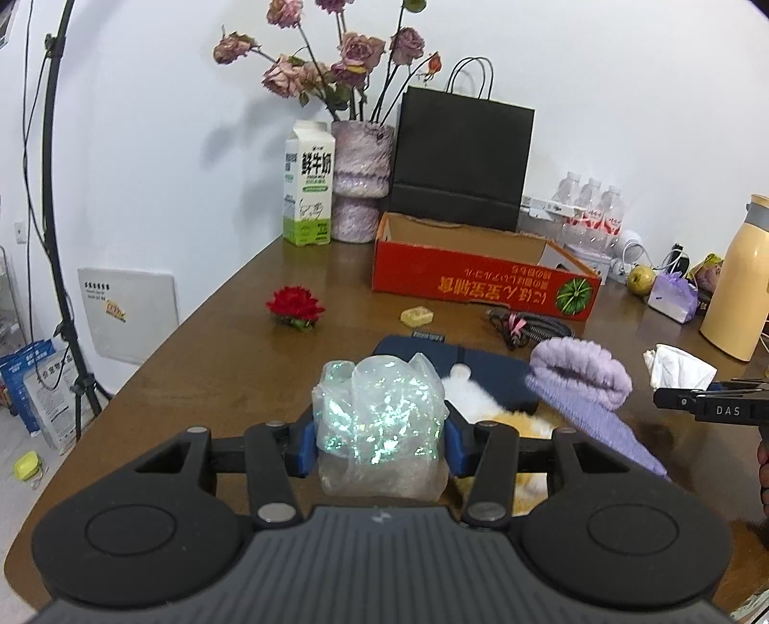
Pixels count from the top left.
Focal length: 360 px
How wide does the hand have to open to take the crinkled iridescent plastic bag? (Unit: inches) 1.7
